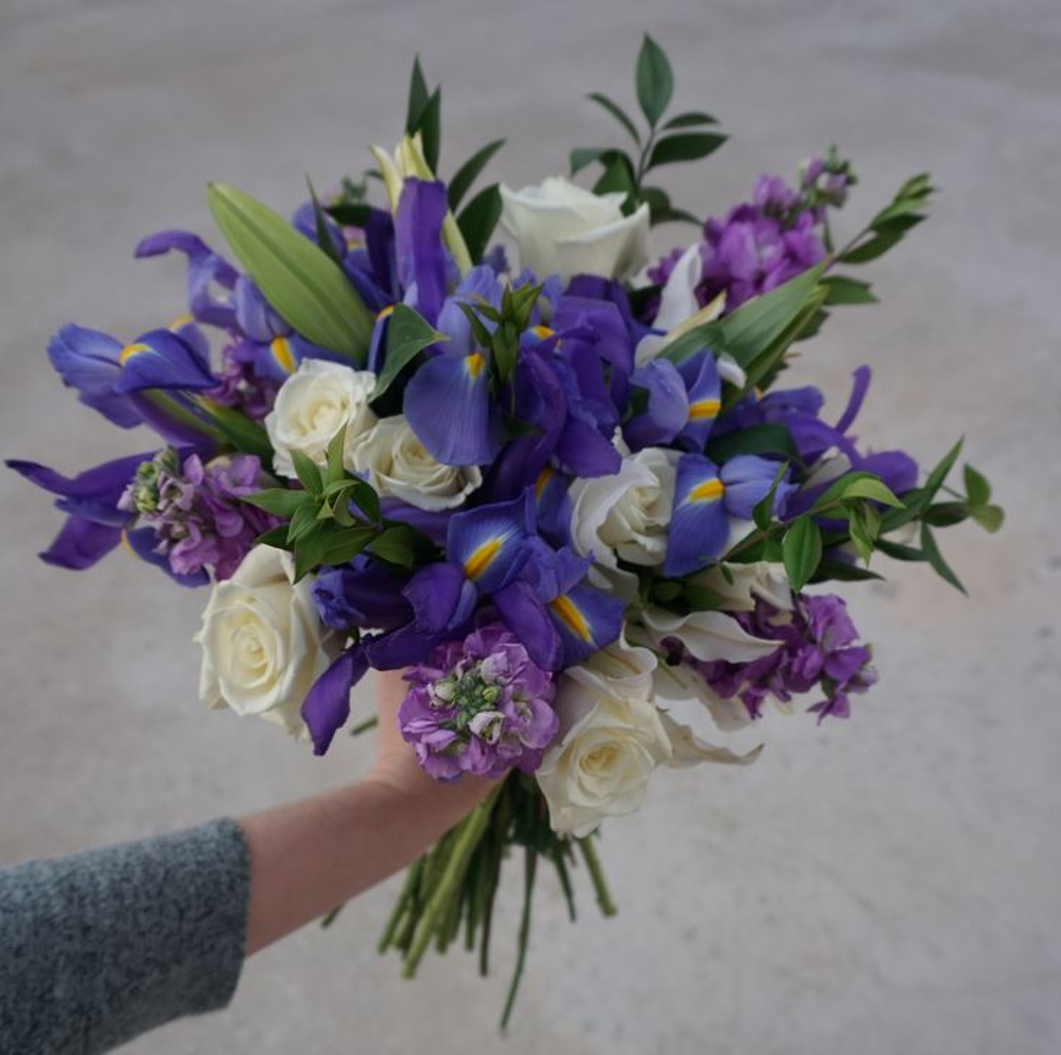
[request] How far off is the lilac stock flower located at (797, 657) from whoever took this picture?
1: 39.7 centimeters
2: 68.2 centimeters
[reply] 2
[request] Where along the depth axis is the green leaf located at (293, 273), counting from the camera?
1: 46.4 centimeters
2: 67.7 centimeters
[reply] 2
[request] In the real world, how wide is the bouquet of flowers located at (514, 476)?
1: 8.6 centimeters
2: 35.7 centimeters
3: 4.2 centimeters
4: 17.5 centimeters
[reply] 2
[request] Would the lilac stock flower located at (797, 657) make it through a 15 centimeters-wide passage?
1: Yes
2: No
[reply] 1
[request] Find the true width of the green leaf located at (293, 273).
1: 9.9 centimeters
2: 5.2 centimeters
3: 2.7 centimeters
[reply] 3
[request] How long is the white rose located at (604, 741), as best you can tell?
1: 7.0 centimeters
2: 4.0 centimeters
3: 1.3 centimeters
4: 2.3 centimeters
[reply] 1
